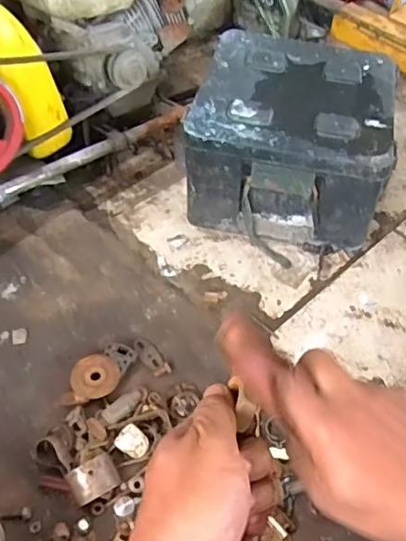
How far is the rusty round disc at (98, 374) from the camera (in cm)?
84.5
